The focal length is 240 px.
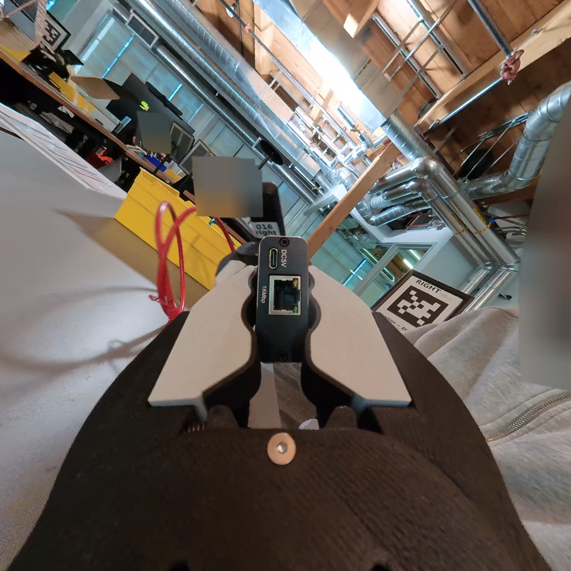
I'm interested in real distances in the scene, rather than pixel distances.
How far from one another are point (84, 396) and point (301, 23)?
10.377 feet

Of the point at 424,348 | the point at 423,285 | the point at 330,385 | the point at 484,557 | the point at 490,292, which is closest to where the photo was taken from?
the point at 484,557

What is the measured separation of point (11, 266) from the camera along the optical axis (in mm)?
182

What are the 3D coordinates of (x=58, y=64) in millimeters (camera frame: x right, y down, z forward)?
(-1935, -1880, 2042)

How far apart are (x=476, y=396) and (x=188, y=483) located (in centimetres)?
37.1

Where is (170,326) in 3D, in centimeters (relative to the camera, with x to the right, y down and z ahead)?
(-4.2, 1.5, 8.7)

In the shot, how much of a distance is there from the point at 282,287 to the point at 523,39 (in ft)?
10.107

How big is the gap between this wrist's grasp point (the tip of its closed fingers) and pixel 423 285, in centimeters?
97.8

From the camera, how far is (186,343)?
0.079 meters

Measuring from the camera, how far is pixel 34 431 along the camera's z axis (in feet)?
0.370

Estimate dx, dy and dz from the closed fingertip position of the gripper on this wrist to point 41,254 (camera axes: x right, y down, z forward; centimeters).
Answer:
(-22.0, -1.9, 7.3)

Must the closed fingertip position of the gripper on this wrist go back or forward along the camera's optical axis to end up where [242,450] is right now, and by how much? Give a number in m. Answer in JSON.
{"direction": "back", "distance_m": 0.095}

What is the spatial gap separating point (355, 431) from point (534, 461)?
294 mm

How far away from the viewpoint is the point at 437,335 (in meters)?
0.413

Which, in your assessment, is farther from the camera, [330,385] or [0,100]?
[0,100]

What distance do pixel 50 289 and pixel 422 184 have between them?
311.5 centimetres

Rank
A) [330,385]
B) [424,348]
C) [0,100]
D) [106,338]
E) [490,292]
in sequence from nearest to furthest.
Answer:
[330,385]
[106,338]
[424,348]
[0,100]
[490,292]

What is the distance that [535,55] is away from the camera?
1.638m

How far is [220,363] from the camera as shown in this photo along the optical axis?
73 millimetres

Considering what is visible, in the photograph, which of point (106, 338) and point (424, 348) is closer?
point (106, 338)

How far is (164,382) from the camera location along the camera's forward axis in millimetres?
67

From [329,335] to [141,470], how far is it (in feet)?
0.194

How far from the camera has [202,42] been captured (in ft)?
13.503

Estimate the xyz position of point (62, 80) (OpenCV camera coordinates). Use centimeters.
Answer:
(-189.3, -174.6, 203.7)

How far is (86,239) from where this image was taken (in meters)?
0.299

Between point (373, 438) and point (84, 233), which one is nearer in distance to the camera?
point (373, 438)

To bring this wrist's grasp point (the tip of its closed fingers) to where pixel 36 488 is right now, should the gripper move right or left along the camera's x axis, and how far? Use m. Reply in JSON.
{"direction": "left", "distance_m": 0.101}
